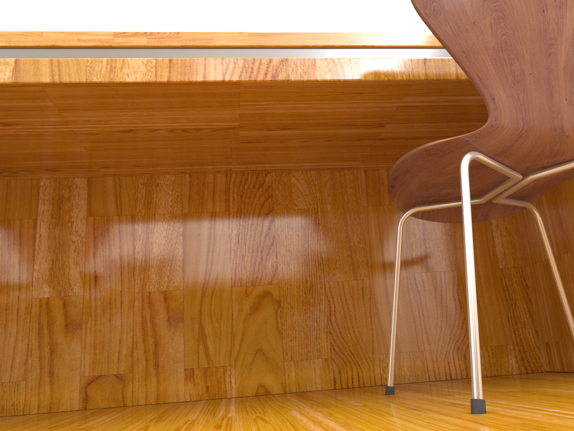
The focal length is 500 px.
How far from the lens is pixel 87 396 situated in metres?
1.13

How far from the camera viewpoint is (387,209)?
4.36 ft

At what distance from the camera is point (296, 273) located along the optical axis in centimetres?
126

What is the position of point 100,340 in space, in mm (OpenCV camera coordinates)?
(-436, 293, 1163)

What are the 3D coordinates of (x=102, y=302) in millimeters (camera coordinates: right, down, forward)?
(-441, 207, 1188)

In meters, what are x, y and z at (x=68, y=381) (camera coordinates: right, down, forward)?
(-0.50, 0.38, 1.13)

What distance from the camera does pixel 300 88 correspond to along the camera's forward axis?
0.92 m

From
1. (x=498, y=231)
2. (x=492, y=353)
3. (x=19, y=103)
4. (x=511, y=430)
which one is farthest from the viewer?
(x=498, y=231)

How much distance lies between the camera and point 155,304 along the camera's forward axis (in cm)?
120

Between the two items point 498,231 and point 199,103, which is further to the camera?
point 498,231

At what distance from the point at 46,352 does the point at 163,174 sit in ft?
1.65

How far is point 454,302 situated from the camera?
1.28 meters

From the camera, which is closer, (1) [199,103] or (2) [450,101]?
(1) [199,103]

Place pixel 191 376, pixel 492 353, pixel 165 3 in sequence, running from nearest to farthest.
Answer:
pixel 191 376
pixel 492 353
pixel 165 3

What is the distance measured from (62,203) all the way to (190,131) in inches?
16.9

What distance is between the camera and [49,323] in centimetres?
116

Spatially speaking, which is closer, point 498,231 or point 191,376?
point 191,376

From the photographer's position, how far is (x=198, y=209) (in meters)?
1.28

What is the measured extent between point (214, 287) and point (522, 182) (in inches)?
28.8

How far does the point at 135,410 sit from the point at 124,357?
183mm

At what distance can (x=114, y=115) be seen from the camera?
971mm

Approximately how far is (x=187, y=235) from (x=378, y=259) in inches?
19.4

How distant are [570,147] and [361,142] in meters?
0.48
